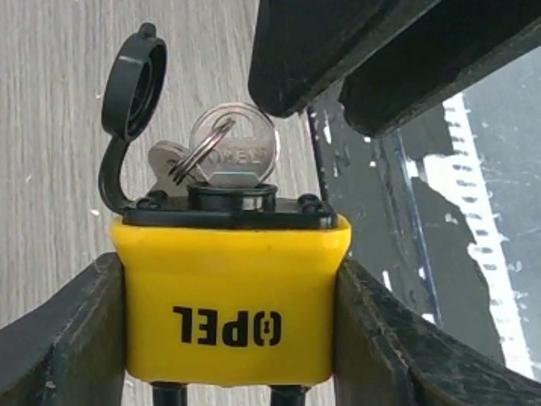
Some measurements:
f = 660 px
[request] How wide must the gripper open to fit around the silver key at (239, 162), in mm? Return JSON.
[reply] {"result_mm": 16}
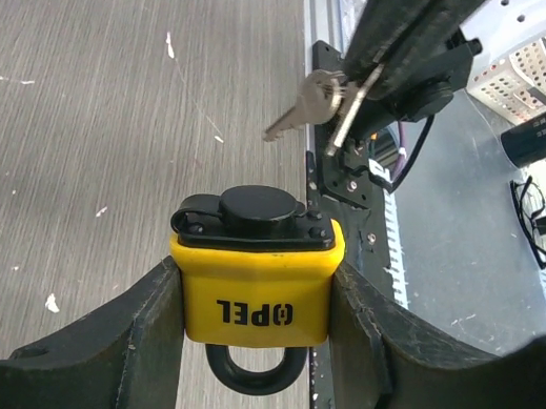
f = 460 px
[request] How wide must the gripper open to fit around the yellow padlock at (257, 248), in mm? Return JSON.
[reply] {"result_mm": 44}
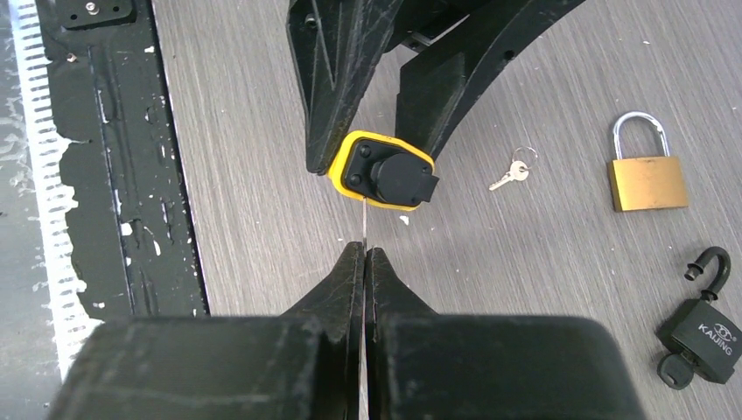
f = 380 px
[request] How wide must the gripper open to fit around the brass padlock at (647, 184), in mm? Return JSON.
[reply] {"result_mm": 65}
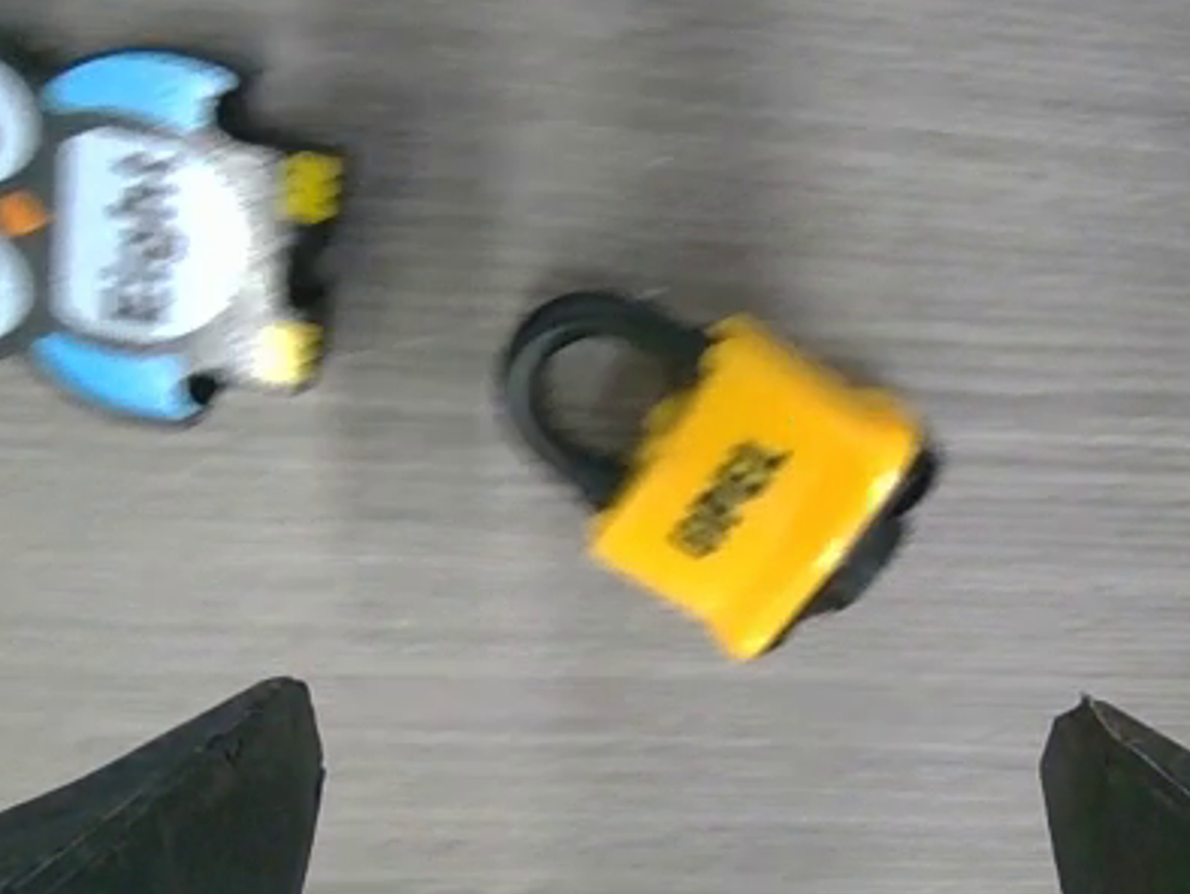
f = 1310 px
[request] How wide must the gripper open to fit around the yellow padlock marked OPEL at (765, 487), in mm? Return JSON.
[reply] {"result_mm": 46}
